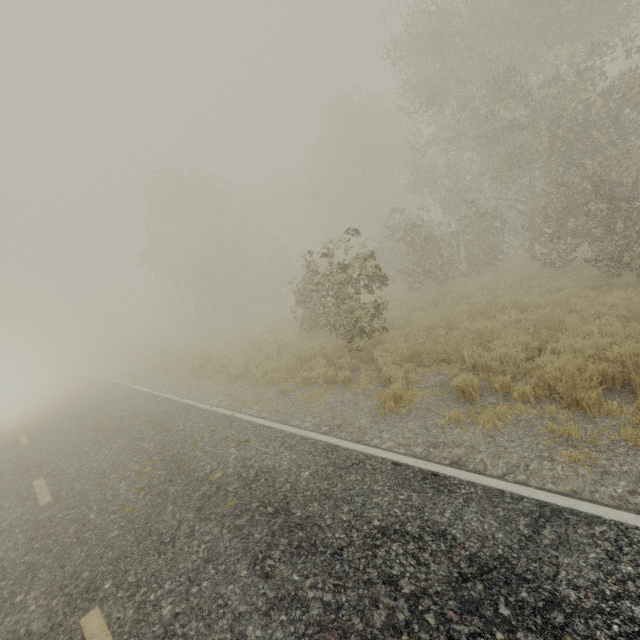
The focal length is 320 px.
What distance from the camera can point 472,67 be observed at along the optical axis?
572 inches

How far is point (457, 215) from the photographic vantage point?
18656 millimetres

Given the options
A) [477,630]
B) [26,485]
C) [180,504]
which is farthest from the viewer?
[26,485]

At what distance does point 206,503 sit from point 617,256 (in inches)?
533

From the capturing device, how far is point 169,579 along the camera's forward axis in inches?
141

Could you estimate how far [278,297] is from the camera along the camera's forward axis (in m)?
30.2

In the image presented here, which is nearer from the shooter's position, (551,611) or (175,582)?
(551,611)

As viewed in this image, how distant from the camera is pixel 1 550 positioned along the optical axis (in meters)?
4.84

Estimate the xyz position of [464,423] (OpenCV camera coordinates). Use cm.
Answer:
(246, 176, 545)

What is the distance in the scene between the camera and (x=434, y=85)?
15797mm

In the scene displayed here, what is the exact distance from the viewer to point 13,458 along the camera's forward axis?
8469 mm

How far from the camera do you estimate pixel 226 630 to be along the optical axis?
2.89 m

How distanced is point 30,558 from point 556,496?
22.5 ft

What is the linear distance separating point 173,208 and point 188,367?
18.8 m

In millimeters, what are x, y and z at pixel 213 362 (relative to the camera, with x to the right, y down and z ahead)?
(-4553, 1817, 13680)

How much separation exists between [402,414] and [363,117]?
92.4 ft

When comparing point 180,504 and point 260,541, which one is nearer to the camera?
point 260,541

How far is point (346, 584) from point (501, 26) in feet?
63.9

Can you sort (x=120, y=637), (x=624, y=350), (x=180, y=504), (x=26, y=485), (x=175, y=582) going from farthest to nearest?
(x=26, y=485)
(x=624, y=350)
(x=180, y=504)
(x=175, y=582)
(x=120, y=637)

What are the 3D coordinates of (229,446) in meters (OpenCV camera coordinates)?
(-1.78, 2.49, 6.29)

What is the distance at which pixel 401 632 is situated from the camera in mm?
2557

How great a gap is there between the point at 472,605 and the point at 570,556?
40.1 inches
